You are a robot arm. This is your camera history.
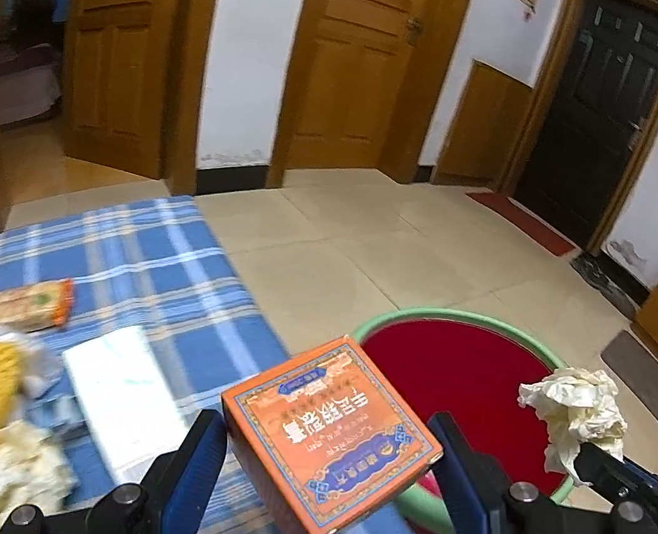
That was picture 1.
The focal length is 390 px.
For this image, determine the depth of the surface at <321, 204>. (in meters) 1.80
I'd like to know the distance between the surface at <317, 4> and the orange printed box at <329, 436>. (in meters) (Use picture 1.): 1.75
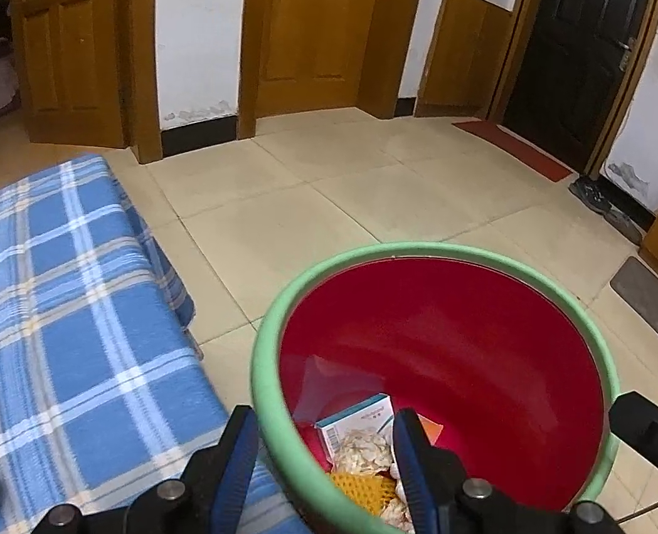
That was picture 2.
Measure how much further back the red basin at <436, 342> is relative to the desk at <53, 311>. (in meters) 0.17
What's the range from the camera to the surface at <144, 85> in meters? 1.23
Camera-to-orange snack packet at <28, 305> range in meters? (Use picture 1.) 0.22
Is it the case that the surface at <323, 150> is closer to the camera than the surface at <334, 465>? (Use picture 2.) No.
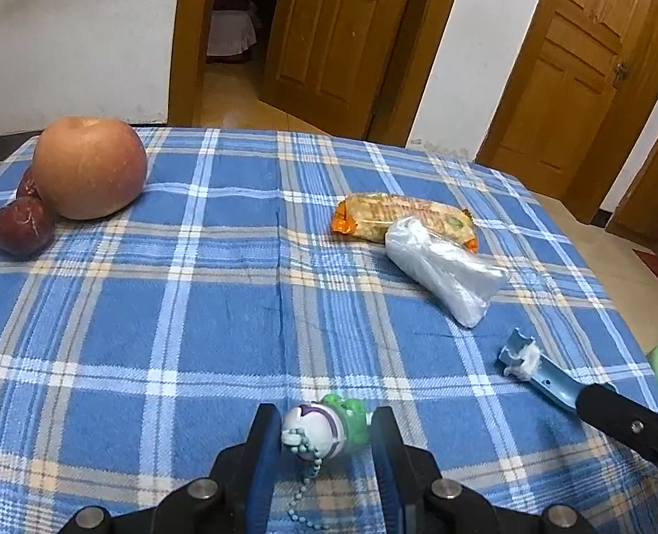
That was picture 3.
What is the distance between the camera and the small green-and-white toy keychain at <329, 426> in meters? 0.11
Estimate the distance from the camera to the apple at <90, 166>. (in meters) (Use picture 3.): 0.18
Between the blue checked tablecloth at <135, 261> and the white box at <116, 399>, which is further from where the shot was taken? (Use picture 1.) blue checked tablecloth
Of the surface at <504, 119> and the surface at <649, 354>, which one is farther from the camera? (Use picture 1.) surface at <504, 119>
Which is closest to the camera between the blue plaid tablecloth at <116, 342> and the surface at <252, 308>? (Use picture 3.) blue plaid tablecloth at <116, 342>
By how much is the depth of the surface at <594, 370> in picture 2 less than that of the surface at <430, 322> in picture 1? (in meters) 0.17
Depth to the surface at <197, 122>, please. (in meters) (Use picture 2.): 1.48
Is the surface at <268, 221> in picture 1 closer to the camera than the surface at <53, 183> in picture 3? No.
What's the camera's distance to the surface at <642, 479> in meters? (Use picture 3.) 0.14
